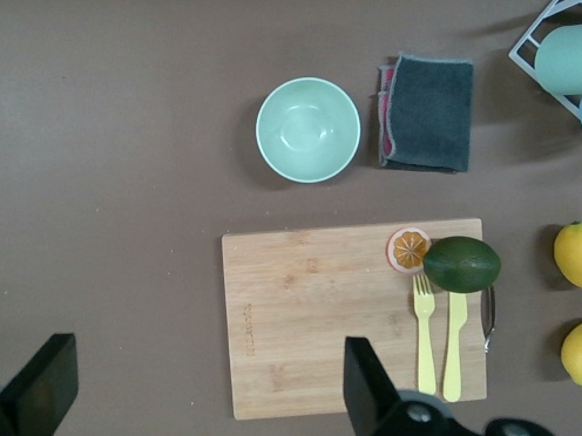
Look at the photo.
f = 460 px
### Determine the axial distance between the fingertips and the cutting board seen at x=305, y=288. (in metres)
0.392 meters

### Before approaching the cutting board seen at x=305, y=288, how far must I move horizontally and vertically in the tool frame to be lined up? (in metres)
0.091 meters right, 0.120 meters down

